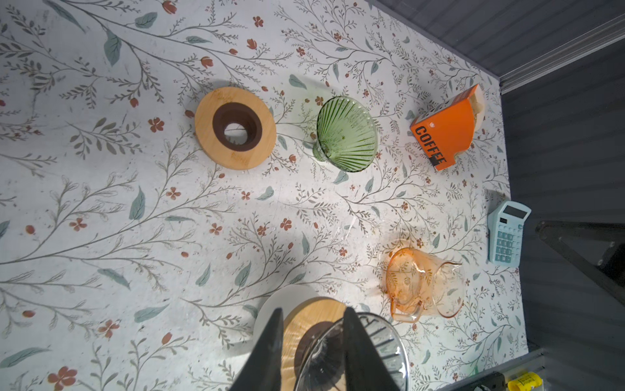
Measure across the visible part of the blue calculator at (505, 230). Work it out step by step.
Real size ≈ 14.4 cm
Opposite edges: (498, 264), (512, 201)
Size in the image = sqrt((512 - 498)^2 + (264 - 201)^2) = 65 px
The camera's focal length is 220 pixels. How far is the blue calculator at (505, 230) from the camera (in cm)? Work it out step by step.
Depth = focal length * real size / size in the image = 220 * 14.4 / 65 = 48.7 cm
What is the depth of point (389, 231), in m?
0.40
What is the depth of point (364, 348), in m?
0.07
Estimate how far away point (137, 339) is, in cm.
23.2
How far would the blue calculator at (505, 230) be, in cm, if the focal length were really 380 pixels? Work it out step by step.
Depth = focal length * real size / size in the image = 380 * 14.4 / 65 = 84.2 cm
